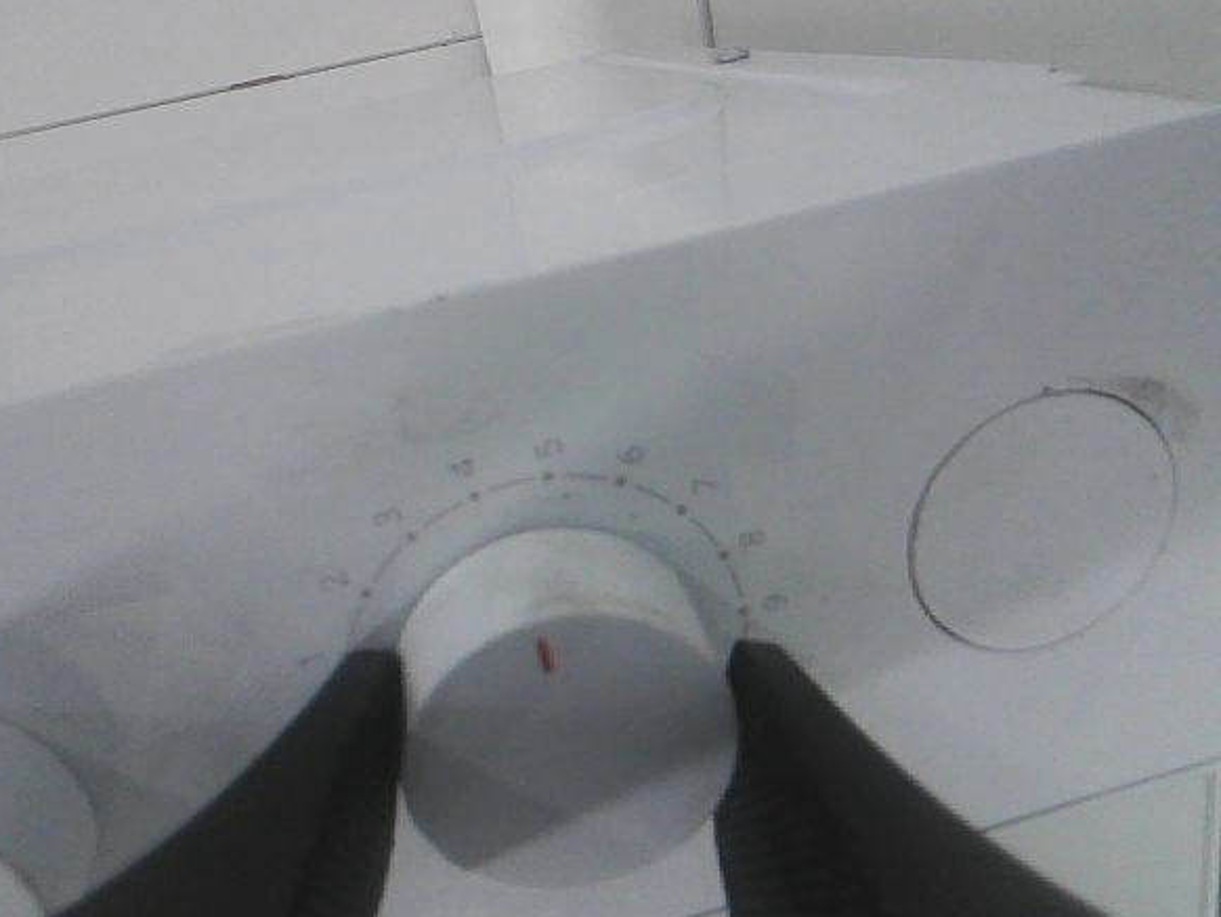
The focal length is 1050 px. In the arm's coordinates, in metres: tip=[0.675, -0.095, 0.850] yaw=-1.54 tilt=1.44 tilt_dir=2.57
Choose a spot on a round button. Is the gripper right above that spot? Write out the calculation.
Round button: pixel (1041, 519)
Going straight down, the gripper lands at: (551, 732)
Gap right in the image: about -0.010 m (measured in the arm's xy plane; from this camera angle, the point appears right of the landing spot)
Gap up in the image: about 0.000 m
Image right, in the arm's axes = (cos(yaw), sin(yaw)) = (cos(-1.54), sin(-1.54)) = (0.031, -1.000)
Image up, in the arm's axes = (-sin(yaw), cos(yaw)) = (1.000, 0.031)
Move = gap right * image right + gap up * image up = -0.010 * (0.031, -1.000) + 0.000 * (1.000, 0.031) = (0.000, 0.010) m
New position = tip + move = (0.675, -0.095) + (0.000, 0.010) = (0.675, -0.085) m
Distance to move = sqrt(0.000^2 + 0.010^2) = 0.010 m
Lined up (within 0.02 m)? 0.010 < 0.02, so yes
